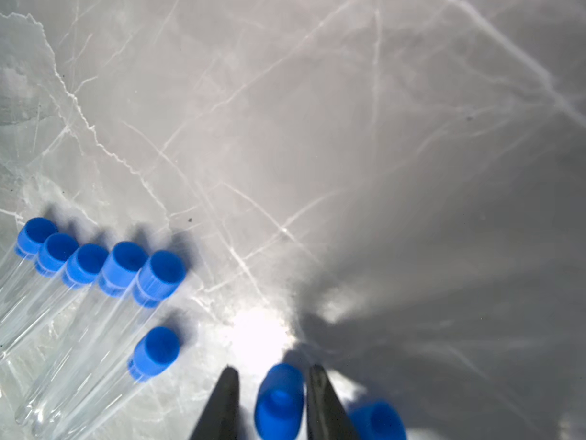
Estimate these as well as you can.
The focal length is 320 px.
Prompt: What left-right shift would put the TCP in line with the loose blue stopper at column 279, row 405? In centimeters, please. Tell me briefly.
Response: 0.4 cm to the right.

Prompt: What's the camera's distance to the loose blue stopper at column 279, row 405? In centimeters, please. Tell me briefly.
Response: Roughly 9.2 cm from the viewpoint.

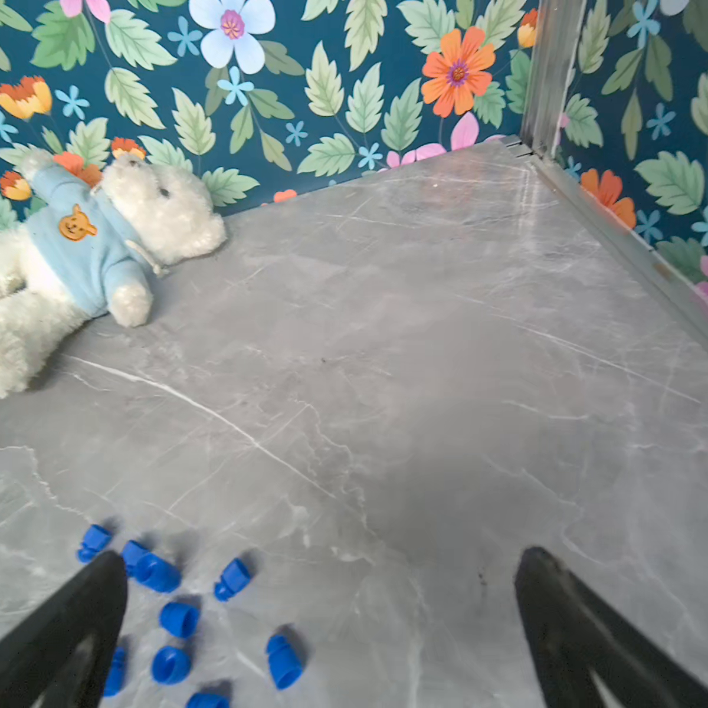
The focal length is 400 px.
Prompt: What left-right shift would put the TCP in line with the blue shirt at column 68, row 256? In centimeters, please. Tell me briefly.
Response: 24.7 cm to the left.

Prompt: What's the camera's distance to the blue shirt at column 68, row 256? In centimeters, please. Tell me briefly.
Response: Roughly 39.7 cm from the viewpoint.

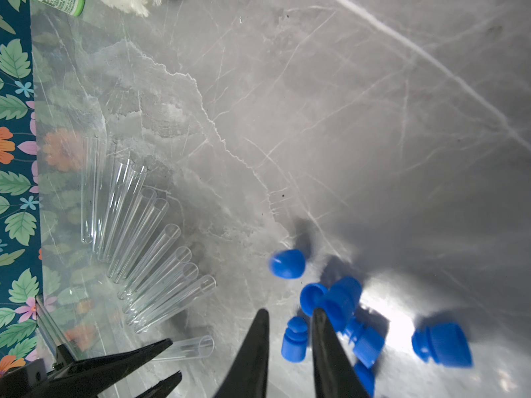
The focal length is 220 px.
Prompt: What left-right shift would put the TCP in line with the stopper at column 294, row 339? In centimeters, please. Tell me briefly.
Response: 0.6 cm to the right.

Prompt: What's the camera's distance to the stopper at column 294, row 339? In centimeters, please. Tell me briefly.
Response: Roughly 13.7 cm from the viewpoint.

